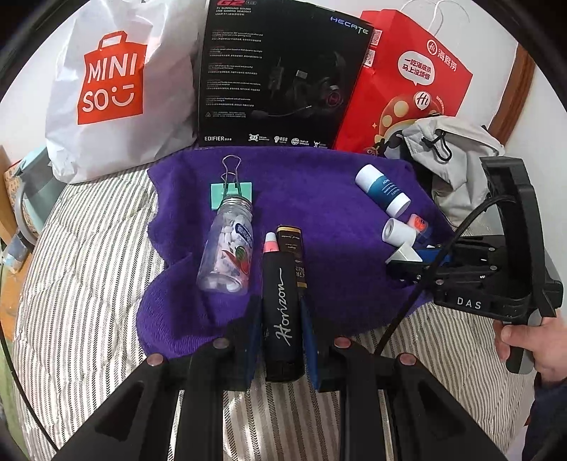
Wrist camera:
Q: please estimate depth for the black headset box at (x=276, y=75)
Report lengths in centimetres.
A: 21.3 cm
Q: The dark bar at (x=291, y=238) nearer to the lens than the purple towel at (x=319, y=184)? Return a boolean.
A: true
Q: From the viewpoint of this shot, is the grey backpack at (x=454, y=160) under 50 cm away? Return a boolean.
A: true
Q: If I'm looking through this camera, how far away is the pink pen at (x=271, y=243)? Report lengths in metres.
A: 0.183 m
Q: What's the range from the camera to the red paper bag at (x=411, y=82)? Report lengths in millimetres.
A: 204 mm
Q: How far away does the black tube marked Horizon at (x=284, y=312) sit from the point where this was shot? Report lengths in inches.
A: 4.3 in
